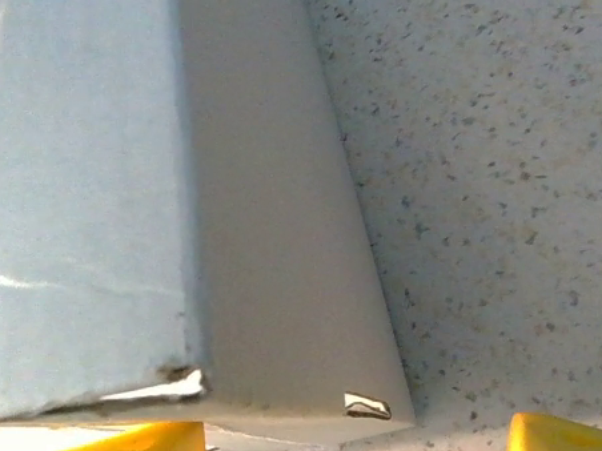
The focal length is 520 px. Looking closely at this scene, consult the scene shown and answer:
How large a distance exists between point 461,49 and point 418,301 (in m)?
0.093

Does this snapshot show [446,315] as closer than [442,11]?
Yes

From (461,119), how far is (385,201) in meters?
0.039

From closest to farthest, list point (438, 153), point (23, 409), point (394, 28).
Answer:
point (23, 409), point (438, 153), point (394, 28)

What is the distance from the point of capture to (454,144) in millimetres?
179

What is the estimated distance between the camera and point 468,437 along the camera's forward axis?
15.0 centimetres

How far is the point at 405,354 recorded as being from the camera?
0.168 m

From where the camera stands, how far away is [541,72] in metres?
0.170

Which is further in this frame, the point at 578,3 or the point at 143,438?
the point at 578,3

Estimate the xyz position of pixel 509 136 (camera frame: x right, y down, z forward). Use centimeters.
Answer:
(6.9, -3.0, 16.9)

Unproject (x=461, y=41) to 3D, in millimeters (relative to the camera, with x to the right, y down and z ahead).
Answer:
(59, -67, 189)

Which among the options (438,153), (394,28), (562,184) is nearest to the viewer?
(562,184)

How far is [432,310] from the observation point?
0.167 m

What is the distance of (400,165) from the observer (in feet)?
0.616

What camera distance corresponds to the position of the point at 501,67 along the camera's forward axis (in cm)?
17.8

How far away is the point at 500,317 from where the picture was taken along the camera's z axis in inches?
6.10

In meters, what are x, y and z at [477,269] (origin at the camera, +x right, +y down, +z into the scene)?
(0.057, 0.014, 0.163)

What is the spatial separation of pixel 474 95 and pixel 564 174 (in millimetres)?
43

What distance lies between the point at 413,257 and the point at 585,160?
6.2 cm

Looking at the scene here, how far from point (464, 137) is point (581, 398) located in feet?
0.300

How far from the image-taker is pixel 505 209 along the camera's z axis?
16.3cm

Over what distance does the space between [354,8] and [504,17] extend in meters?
0.064

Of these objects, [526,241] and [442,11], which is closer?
[526,241]
